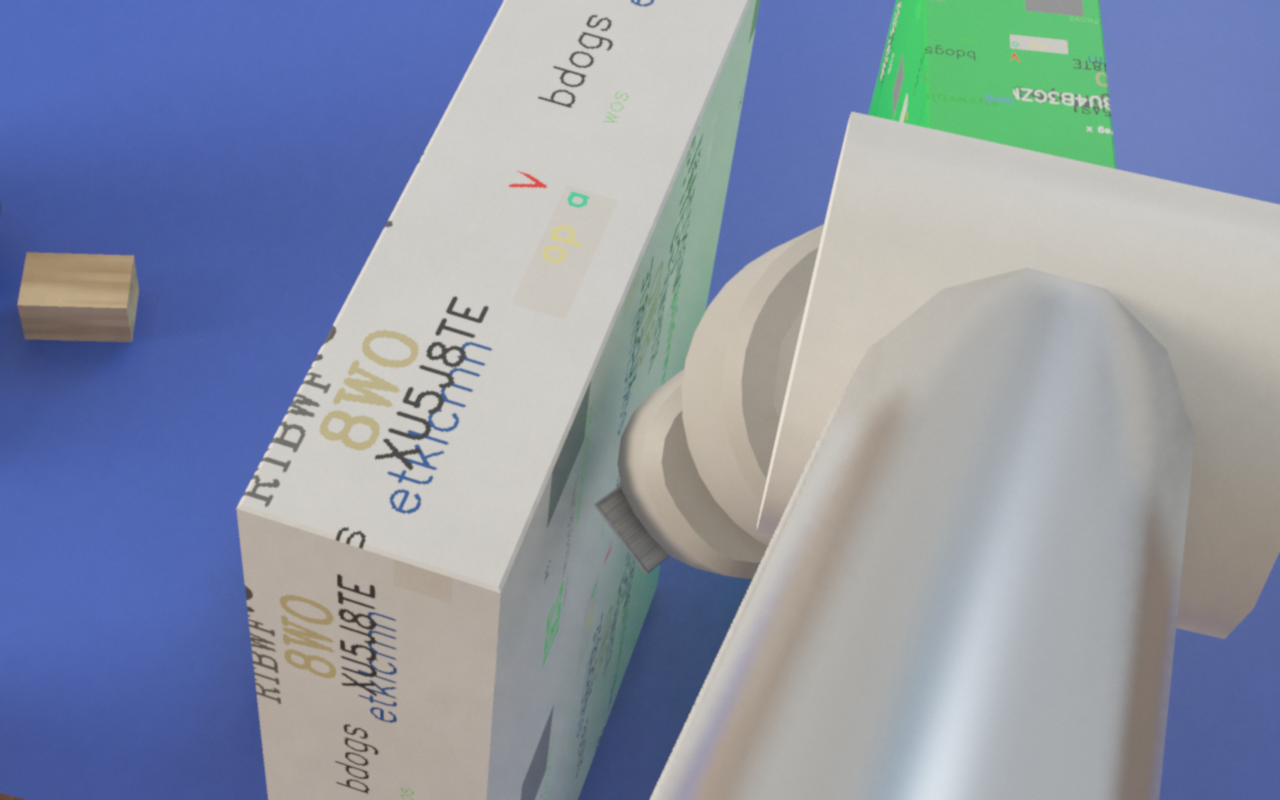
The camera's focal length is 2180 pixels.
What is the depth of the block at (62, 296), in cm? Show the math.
True size ≈ 4.4 cm
Edge pixels: (19, 295), (137, 299)
Apparent size = √((137 - 19)² + (299 - 295)²) = 118 px
Depth = focal length · true size / apparent size = 2180 · 4.4 / 118 = 81.3 cm
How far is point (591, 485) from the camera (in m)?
0.531
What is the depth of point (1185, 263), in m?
0.308
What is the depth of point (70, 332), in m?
0.846
